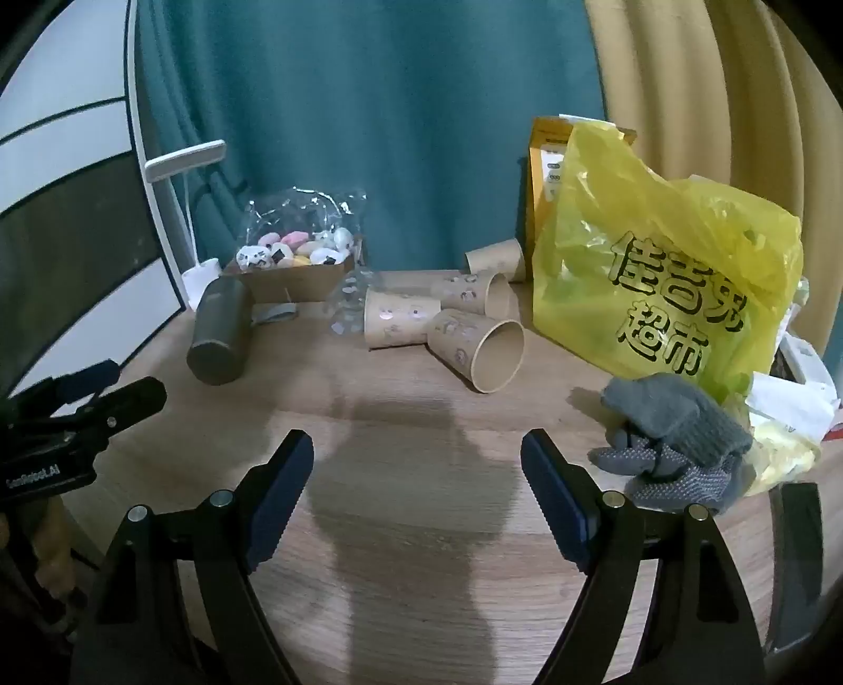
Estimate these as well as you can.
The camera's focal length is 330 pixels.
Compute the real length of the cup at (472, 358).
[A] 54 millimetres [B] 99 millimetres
B
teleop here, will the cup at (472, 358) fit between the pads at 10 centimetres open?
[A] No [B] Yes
B
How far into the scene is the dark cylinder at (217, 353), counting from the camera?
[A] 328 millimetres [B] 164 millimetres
A
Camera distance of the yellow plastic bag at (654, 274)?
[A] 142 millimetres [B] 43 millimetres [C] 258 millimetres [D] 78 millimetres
C
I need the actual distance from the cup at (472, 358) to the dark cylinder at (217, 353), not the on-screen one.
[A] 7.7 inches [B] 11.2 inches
B
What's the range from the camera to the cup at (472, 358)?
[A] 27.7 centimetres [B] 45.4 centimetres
A
